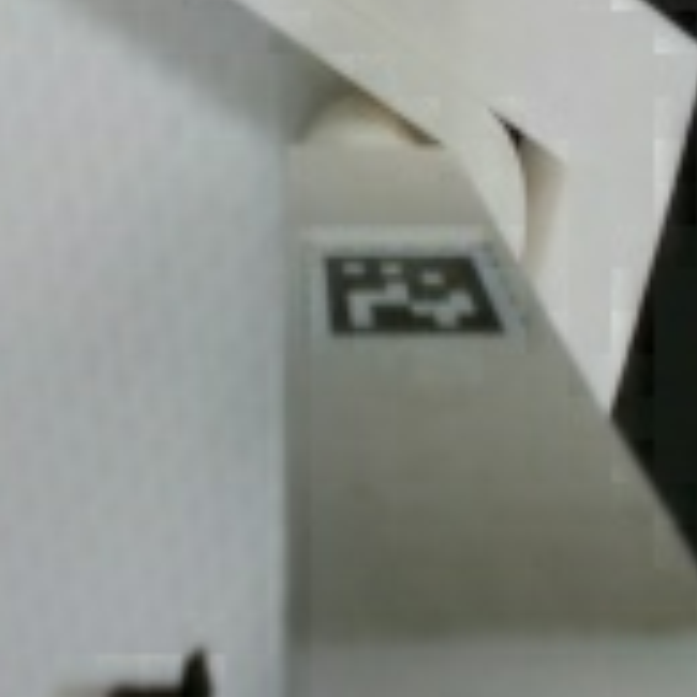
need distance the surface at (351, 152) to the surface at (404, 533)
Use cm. 9.3
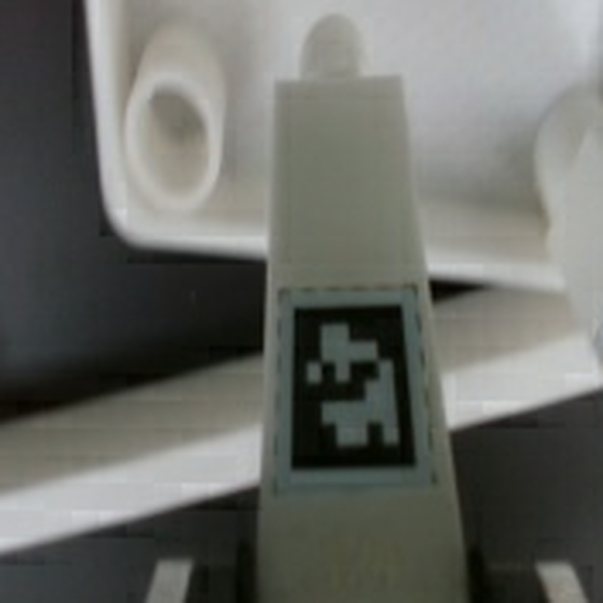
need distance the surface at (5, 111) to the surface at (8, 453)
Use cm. 9.8
